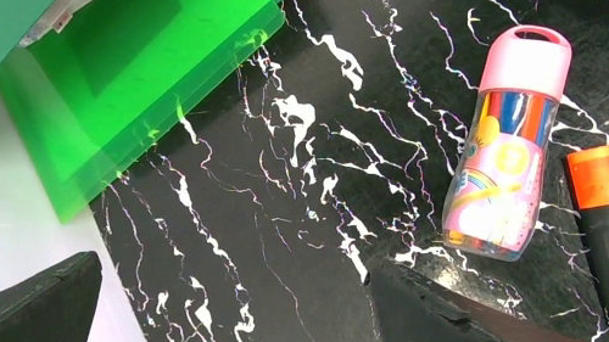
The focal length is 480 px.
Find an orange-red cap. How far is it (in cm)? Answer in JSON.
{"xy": [599, 168], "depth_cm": 25.9}
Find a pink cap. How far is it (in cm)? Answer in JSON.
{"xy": [524, 65], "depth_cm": 26.1}
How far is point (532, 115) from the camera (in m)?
0.260
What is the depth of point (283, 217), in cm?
37.7
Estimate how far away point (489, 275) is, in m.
0.300
